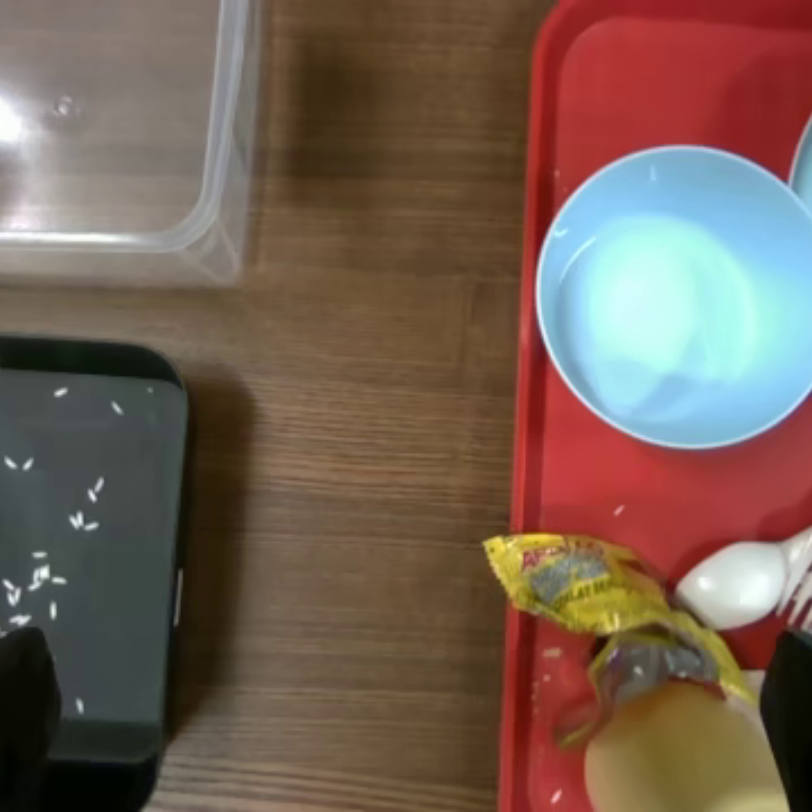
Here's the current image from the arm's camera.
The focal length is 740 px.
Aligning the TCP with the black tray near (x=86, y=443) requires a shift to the left.
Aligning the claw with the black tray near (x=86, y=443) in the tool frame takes 143 millimeters left and 81 millimeters down.
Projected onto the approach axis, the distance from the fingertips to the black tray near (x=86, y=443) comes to 207 millimeters.
